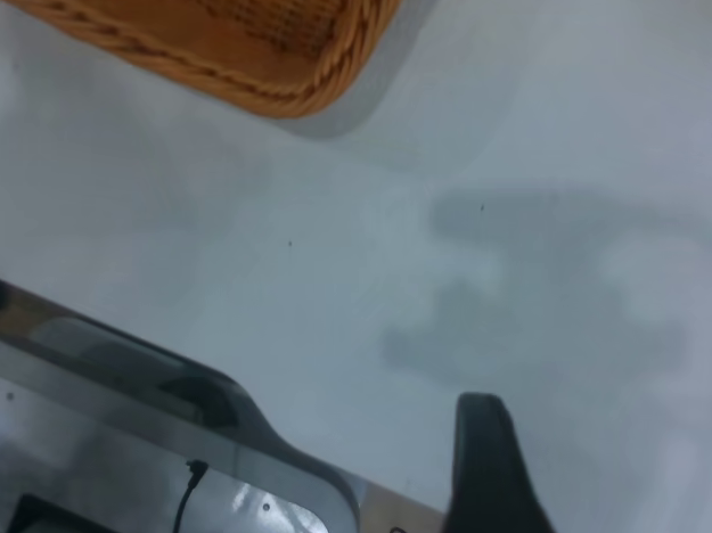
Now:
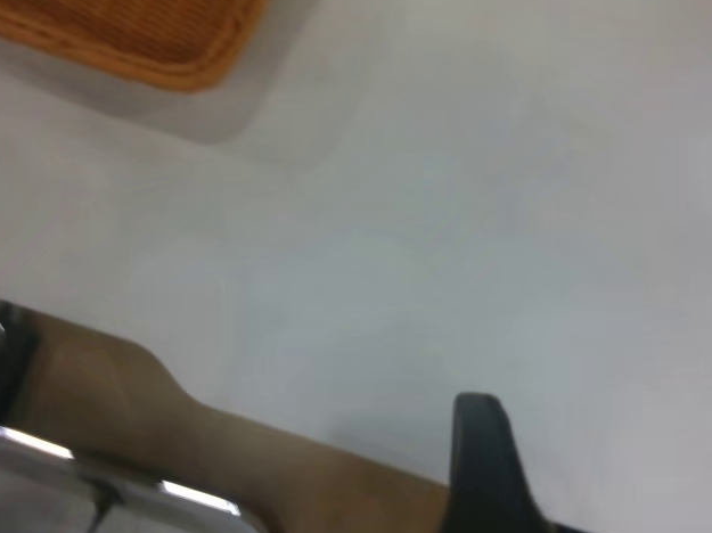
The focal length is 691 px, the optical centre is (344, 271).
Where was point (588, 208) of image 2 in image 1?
out of view
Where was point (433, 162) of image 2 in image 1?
[609, 174]
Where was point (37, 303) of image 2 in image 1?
[118, 322]
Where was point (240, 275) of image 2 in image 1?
[347, 307]
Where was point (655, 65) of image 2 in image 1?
out of view
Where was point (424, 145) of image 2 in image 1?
[599, 150]
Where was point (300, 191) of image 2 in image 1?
[426, 206]
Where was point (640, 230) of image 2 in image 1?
out of view
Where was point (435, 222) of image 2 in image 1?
[602, 257]
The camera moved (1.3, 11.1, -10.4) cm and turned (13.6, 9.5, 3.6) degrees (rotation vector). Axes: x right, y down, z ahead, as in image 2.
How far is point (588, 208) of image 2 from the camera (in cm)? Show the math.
In image 1: out of view, so can't triangulate
Depth by eye: about 49.7 cm
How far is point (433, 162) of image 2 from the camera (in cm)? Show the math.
In image 1: (609, 174)
Lens distortion: small
Without the rotation = (609, 174) rotated by (-13.6, -9.5, -3.6) degrees = (481, 328)
Disparity in y = 328 - 162 = 166 px
Pixels from centre = 328 - 271 = 57 px
Depth = (focal length * move down - pixels from centre * move ahead) / disparity = (691 * 11.1 - 57 * (-10.4)) / 166 = (7670.1 - (-592.8)) / 166 = 8262.9 / 166 = 49.8 cm
